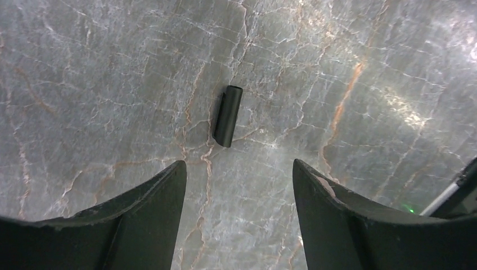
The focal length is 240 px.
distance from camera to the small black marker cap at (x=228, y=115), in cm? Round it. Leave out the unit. 16
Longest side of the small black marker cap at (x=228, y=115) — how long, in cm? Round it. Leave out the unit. 4
